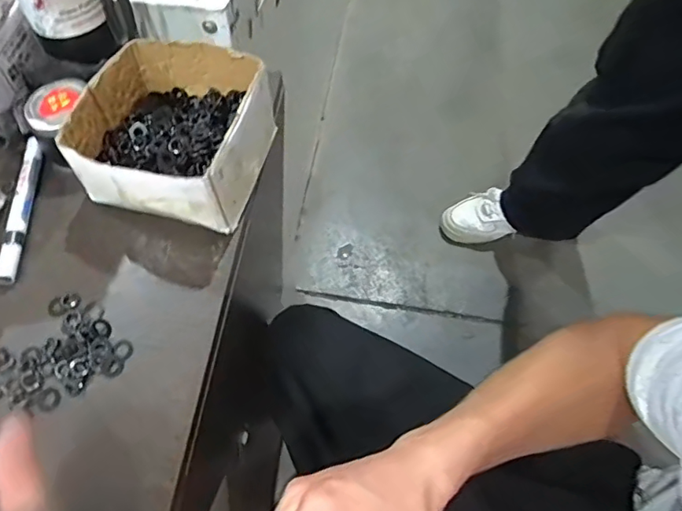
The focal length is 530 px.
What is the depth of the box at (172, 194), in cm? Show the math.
Endpoints: (74, 107), (268, 154)
Real size ≈ 16.9 cm
Size in pixels = √((268 − 74)² + (154 − 107)²) = 200 px
Depth = focal length × real size ÷ size in pixels = 530 × 16.9 ÷ 200 = 44.8 cm
